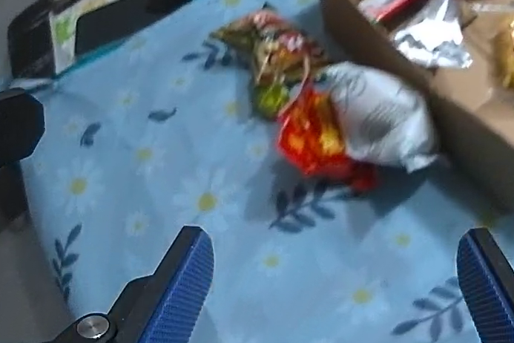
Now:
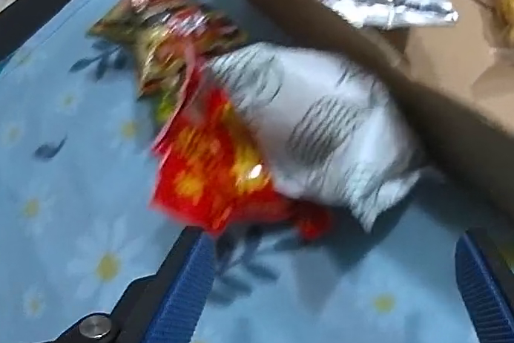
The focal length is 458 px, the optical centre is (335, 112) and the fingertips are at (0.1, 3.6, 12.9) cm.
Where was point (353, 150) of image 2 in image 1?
[402, 132]
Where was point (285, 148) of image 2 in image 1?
[359, 129]
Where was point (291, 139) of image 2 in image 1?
[364, 123]
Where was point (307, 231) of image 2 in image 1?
[359, 187]
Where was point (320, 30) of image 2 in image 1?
[385, 60]
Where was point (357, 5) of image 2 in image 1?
[409, 48]
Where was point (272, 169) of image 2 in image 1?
[345, 142]
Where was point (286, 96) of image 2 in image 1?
[366, 95]
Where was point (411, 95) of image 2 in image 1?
[438, 106]
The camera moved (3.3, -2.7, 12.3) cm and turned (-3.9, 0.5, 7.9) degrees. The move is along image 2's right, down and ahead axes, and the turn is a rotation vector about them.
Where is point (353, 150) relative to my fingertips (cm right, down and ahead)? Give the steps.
Match in image 1: (402, 132)
Lens distortion: small
Corrected for the turn = (402, 132) rotated by (3.9, -0.5, -7.9) degrees = (398, 92)
Disparity in y = 92 - 150 = -58 px
Pixels from centre = 92 - 112 = -20 px
Depth = (focal length · move down - pixels from centre · move ahead) / disparity = (458 · (-2.7) - (-20) · 12.3) / (-58) = (-1236.6 - (-246)) / (-58) = -990.6 / (-58) = 17.1 cm
Right of the camera = (x - centre x) · depth / focal length = (353 - 335) · 17.1 / 458 = 0.7 cm
Down from the camera = (y - centre y) · depth / focal length = (150 - 112) · 17.1 / 458 = 1.4 cm
Offset = (right, down, depth) - fingertips = (0.7, 1.4, 17.1) - (0.1, 3.6, 12.9) = (0.6, -2.2, 4.2) cm
Between the fingers? no
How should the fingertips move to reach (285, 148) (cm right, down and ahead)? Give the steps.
Match in image 1: (359, 129)
Lens distortion: small
Corrected for the turn = (359, 129) rotated by (3.9, -0.5, -7.9) degrees = (355, 95)
Disparity in x = 355 - 285 = 70 px
Pixels from centre = 355 - 335 = 20 px
Depth = (focal length · move right - pixels from centre · move ahead) / disparity = (458 · 3.3 - 20 · 12.3) / 70 = (1511.4 - 246) / 70 = 1265.4 / 70 = 18.1 cm
Right of the camera = (x - centre x) · depth / focal length = (285 - 335) · 18.1 / 458 = -2.0 cm
Down from the camera = (y - centre y) · depth / focal length = (148 - 112) · 18.1 / 458 = 1.4 cm
Offset = (right, down, depth) - fingertips = (-2.0, 1.4, 18.1) - (0.1, 3.6, 12.9) = (-2.1, -2.2, 5.2) cm
Between the fingers? no
